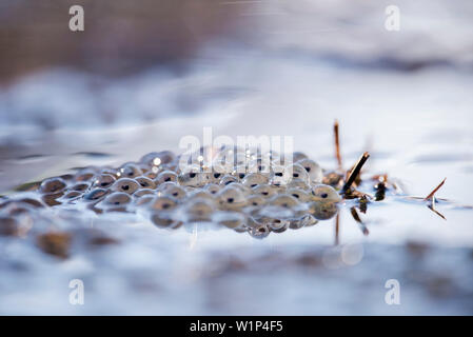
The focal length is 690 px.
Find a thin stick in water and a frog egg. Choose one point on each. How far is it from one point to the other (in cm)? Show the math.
Thin stick in water: pixel (337, 144), depth ≈ 21.6 cm
Frog egg: pixel (158, 158), depth ≈ 21.1 cm
Difference across the image ≈ 5.6 cm
Depth difference = 21.6 − 21.1 = 0.5 cm
Straight-line distance = √(difference across the image² + depth difference²) = √(5.6² + 0.5²) = 5.6 cm
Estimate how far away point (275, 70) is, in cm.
27.3
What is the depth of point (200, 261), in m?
0.169
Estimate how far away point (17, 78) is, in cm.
28.1
